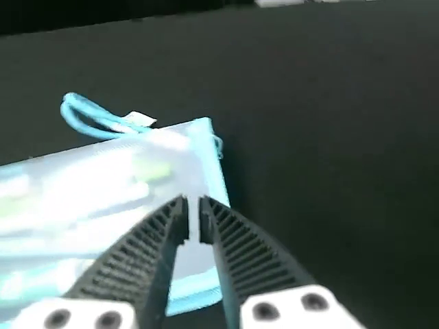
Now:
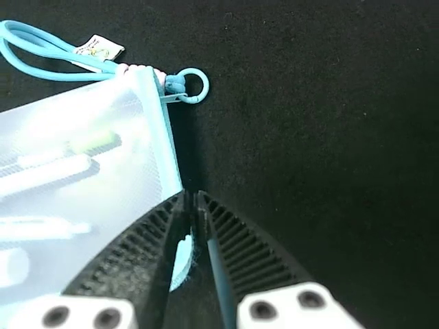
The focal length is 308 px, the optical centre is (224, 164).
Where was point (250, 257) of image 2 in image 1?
on the gripper
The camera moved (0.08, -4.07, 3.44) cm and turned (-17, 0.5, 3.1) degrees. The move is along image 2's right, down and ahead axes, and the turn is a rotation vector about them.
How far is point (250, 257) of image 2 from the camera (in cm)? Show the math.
Match in image 1: it moves with the camera, so can't triangulate
Depth by eye ≈ 10.1 cm
